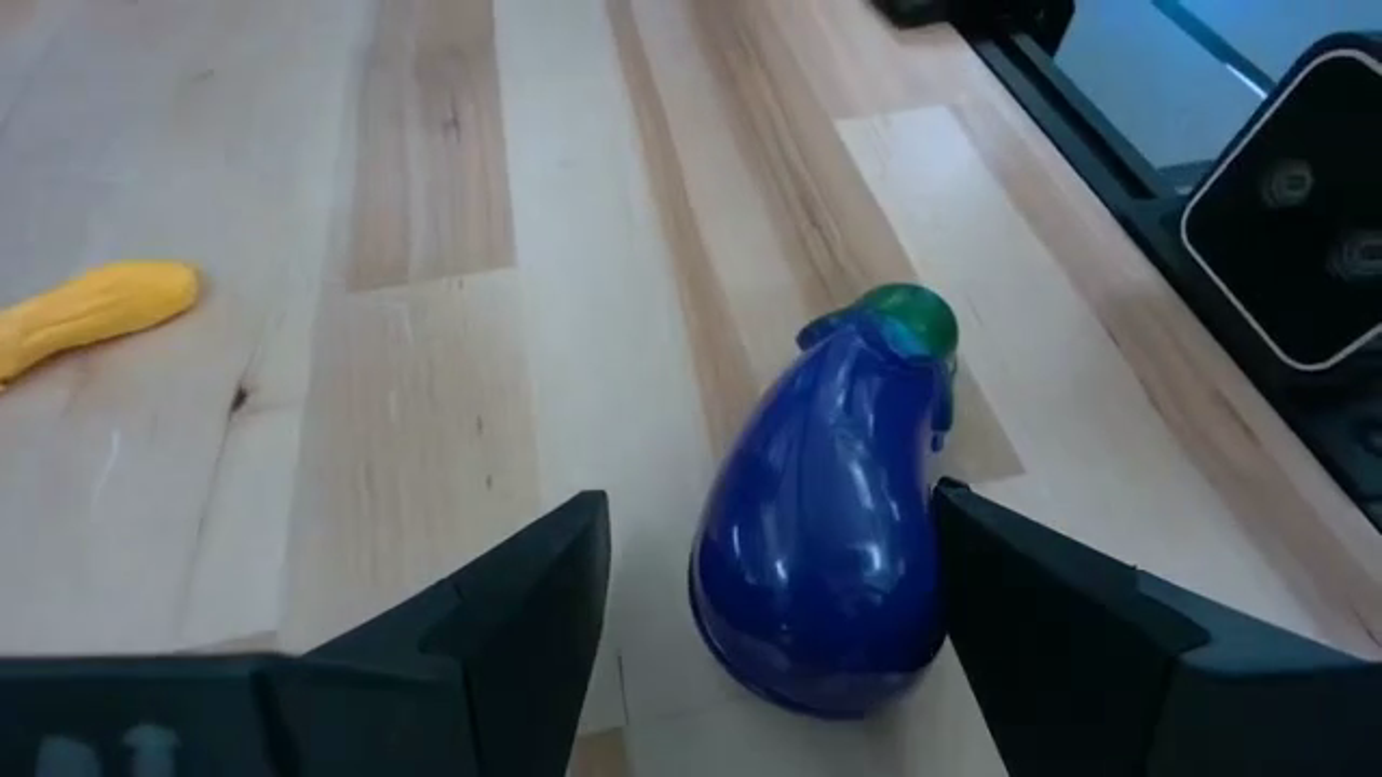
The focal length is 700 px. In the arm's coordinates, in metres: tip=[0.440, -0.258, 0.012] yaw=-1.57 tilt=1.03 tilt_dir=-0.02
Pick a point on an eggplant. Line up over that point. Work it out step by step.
Eggplant: at (828, 536)
Where the gripper would land: (762, 518)
Offset right in the picture ≈ 0.006 m
Offset up in the picture ≈ -0.011 m
Picture right, in the arm's axes = (cos(yaw), sin(yaw)) = (cos(-1.57), sin(-1.57)) = (0.001, -1.000)
Picture up, in the arm's axes = (-sin(yaw), cos(yaw)) = (1.000, 0.001)
Move = offset right · picture right + offset up · picture up = 0.006 · (0.001, -1.000) + (-0.011) · (1.000, 0.001) = (-0.011, -0.006) m
New position = tip + move = (0.440, -0.258) + (-0.011, -0.006) = (0.429, -0.264) m
Length of the move = √((-0.011)² + (-0.006)²) = 0.013 m
Lined up already (within 0.02 m)? 0.013 < 0.02, so yes
